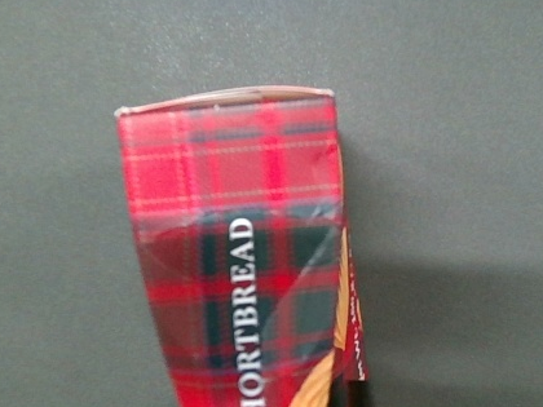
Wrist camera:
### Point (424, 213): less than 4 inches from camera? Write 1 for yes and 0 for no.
0

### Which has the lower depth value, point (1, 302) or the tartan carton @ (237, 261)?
the tartan carton @ (237, 261)

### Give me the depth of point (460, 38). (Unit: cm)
18 centimeters

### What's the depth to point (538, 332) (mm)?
184 millimeters

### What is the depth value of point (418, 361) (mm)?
188 millimeters

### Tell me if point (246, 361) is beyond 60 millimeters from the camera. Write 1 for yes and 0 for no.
1

